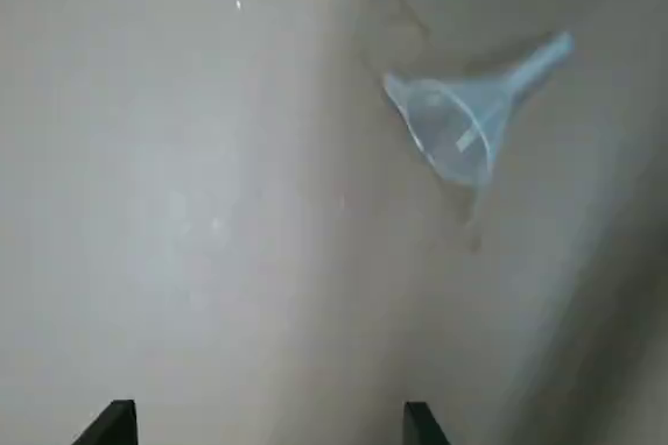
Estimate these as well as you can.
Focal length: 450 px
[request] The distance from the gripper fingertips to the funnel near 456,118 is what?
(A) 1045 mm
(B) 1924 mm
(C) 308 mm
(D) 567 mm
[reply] (C)
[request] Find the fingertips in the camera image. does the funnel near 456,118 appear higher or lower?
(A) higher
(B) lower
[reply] (A)
